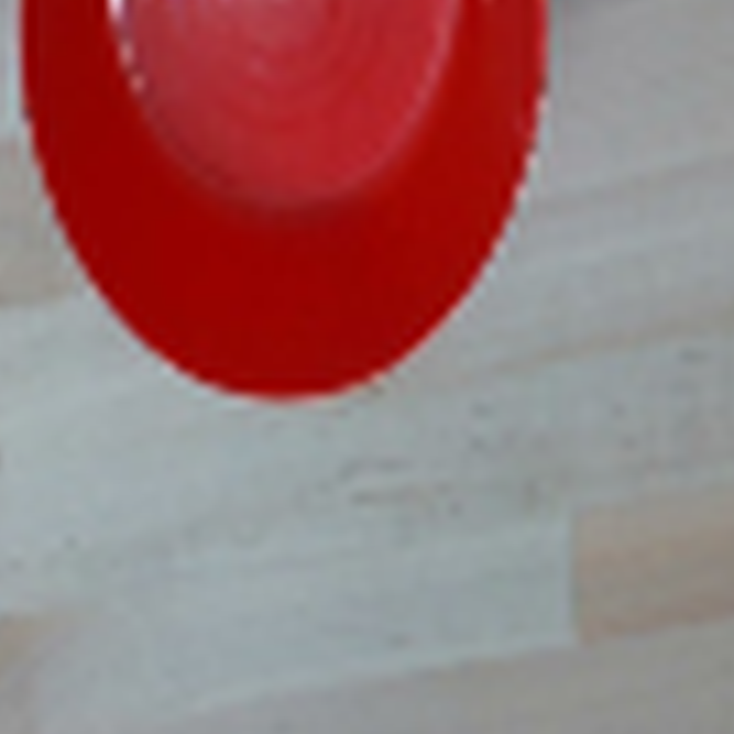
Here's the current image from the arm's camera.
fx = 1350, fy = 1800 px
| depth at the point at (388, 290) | 35 cm |
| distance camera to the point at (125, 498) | 39 cm |
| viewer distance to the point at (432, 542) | 40 cm |
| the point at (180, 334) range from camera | 34 cm |
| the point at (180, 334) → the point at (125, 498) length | 7 cm |
